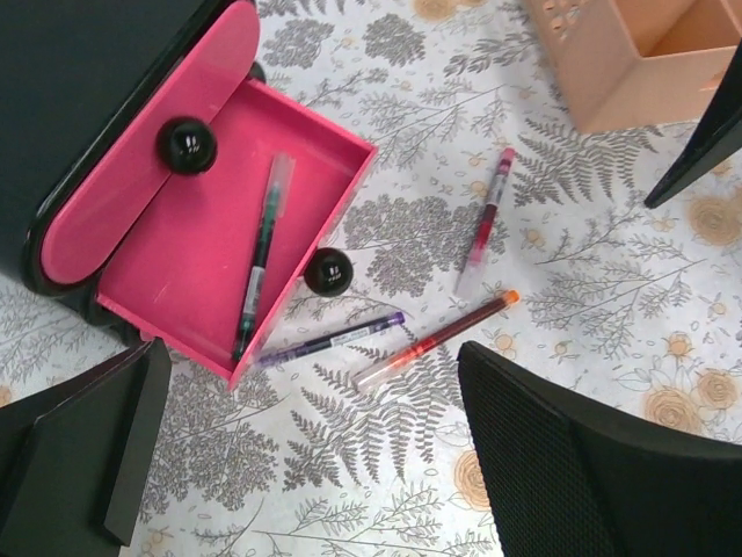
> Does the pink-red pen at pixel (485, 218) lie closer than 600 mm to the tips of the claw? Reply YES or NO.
YES
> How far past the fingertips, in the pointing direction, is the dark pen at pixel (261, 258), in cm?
About 13.2 cm
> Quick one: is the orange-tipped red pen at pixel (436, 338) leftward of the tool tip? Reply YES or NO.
NO
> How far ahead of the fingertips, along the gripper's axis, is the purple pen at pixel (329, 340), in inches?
About 4.8 in
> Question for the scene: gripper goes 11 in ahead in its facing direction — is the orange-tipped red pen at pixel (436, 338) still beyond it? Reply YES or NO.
NO
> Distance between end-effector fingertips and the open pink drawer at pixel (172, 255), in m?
About 0.192 m
